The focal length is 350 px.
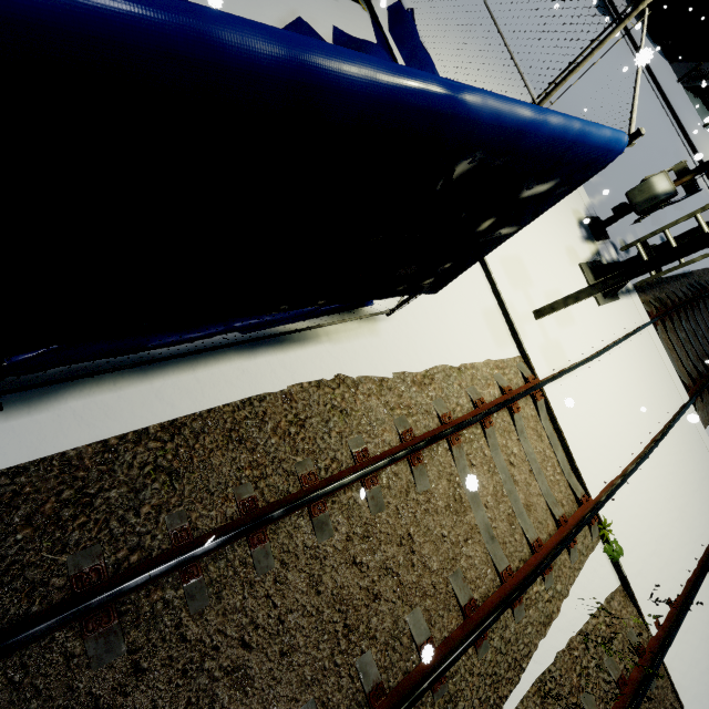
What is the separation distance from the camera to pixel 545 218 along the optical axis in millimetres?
8000

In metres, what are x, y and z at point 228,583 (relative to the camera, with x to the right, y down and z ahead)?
(-1.10, 2.01, 3.11)

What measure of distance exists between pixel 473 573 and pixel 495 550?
1.55ft

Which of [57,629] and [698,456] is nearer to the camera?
[57,629]

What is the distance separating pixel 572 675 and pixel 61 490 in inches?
251

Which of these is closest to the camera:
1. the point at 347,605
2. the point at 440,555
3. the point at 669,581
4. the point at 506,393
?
the point at 347,605

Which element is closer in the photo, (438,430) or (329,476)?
(329,476)

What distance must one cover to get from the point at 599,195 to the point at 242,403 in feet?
40.3

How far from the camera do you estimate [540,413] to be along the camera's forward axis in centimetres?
595

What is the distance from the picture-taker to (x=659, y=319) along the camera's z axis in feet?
31.1

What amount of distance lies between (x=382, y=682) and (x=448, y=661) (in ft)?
2.35

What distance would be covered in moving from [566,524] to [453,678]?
2769mm

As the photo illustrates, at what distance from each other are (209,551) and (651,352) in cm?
1018

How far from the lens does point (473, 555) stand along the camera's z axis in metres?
4.46

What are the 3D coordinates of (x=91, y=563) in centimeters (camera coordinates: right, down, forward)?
(-201, 159, 270)

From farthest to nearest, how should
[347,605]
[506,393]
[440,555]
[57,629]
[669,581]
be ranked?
1. [669,581]
2. [506,393]
3. [440,555]
4. [347,605]
5. [57,629]

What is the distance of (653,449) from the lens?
6.94 m

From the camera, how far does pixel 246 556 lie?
3.24 m

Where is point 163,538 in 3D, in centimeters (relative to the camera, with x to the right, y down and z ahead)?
(-160, 155, 297)

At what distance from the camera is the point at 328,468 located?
12.7ft

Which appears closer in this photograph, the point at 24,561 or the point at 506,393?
the point at 24,561

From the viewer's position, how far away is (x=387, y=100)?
126 cm

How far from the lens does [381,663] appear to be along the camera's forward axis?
3.52 meters
